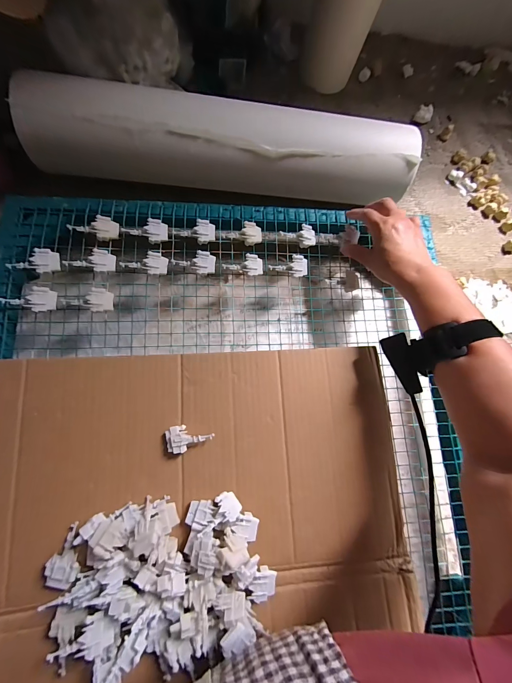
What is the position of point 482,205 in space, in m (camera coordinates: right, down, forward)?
(0.427, -0.255, 0.543)

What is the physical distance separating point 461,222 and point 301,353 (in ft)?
1.42

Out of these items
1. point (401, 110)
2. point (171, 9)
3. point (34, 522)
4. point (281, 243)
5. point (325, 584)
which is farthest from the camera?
point (401, 110)

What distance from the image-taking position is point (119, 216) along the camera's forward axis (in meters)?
0.38

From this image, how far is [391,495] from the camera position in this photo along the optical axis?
0.34 meters

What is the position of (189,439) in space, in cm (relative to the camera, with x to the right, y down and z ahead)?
(-7.4, 11.0, 32.2)

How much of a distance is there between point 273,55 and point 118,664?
2.894 feet

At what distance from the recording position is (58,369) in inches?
12.87

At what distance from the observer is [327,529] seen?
0.33m

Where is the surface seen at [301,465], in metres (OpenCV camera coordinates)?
(0.055, 0.148, 0.344)

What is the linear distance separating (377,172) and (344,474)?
415 mm

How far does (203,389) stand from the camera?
1.150 ft

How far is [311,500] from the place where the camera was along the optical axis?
0.34 metres

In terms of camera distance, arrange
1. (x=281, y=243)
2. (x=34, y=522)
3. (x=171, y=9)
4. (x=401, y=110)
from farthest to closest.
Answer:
(x=401, y=110) → (x=171, y=9) → (x=281, y=243) → (x=34, y=522)

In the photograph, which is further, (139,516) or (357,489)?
(357,489)

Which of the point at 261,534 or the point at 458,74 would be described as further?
the point at 458,74

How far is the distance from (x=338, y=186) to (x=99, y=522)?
1.690ft

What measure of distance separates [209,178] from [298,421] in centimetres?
36.2

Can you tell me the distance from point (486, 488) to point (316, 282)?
12.37 inches

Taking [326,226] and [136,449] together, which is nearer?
[136,449]

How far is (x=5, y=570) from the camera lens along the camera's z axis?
0.923 ft

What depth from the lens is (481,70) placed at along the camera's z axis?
0.61 meters

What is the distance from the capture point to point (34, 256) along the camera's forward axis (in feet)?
1.09
